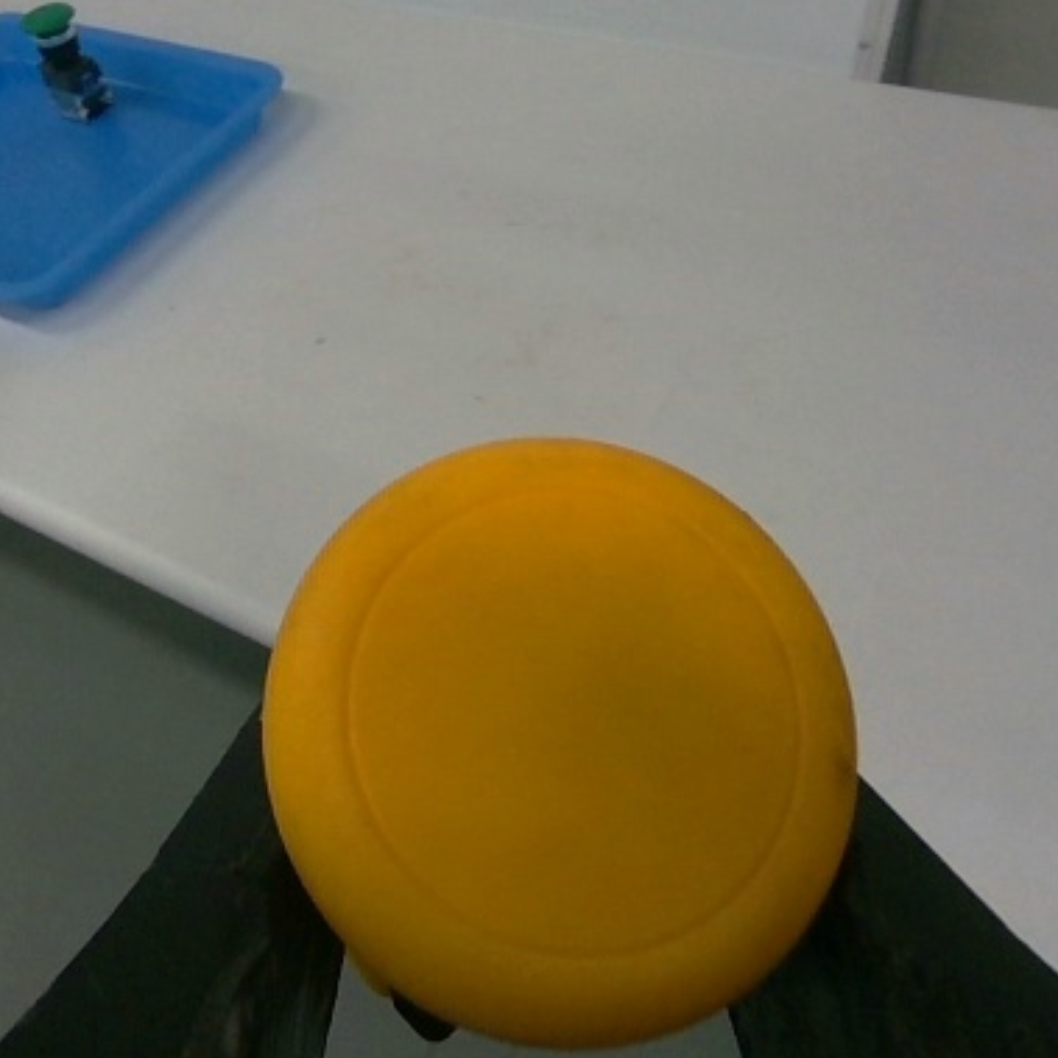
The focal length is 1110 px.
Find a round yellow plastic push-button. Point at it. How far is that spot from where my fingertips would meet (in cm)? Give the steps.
Where the fingertips would meet: at (507, 671), depth ≈ 10.1 cm
Round yellow plastic push-button: at (565, 760), depth ≈ 6.9 cm
Ahead = object depth − fingertip depth = 6.9 − 10.1 = -3.2 cm
Right of the fingertips ≈ 0.1 cm
Down from the fingertips ≈ -0.2 cm
Total distance = √(ahead² + right² + down²) = √((-3.2)² + 0.1² + (-0.2)²) = 3.2 cm
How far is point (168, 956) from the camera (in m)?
0.06
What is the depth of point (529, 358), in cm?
57.0
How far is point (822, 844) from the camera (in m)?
0.07
